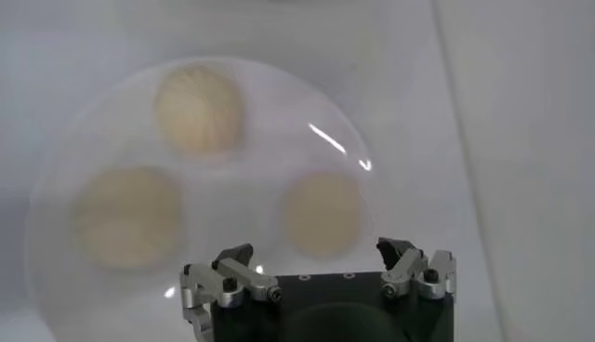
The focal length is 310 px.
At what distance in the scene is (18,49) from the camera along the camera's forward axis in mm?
265

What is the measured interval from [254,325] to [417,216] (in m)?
0.31

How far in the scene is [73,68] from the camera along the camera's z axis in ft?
0.91

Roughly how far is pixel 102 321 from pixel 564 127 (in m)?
0.47

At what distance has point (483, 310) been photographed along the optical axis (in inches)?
15.82

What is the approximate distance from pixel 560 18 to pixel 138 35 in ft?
1.40

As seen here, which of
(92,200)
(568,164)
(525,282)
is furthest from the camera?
(525,282)

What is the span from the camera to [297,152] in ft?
1.11

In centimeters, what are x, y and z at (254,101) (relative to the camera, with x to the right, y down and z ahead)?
(-4.9, -7.7, 32.4)

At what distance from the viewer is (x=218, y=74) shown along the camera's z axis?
1.015ft

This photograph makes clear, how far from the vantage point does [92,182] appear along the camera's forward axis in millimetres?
261

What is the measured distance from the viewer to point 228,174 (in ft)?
1.00

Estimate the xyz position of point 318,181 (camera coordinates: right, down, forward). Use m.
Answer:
(0.019, 0.008, 0.342)

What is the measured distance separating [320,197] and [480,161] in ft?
0.79

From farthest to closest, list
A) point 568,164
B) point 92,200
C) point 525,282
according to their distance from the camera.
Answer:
point 525,282
point 568,164
point 92,200

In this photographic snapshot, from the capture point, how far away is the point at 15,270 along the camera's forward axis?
0.24 m

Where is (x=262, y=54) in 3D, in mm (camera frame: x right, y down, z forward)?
(-44, -138, 352)

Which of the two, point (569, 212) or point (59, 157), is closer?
point (59, 157)

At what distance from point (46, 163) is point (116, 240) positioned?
0.283 ft

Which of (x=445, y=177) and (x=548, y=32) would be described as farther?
(x=445, y=177)

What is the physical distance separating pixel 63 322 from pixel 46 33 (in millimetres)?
248

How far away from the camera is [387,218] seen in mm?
369

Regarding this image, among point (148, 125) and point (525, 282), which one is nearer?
point (148, 125)
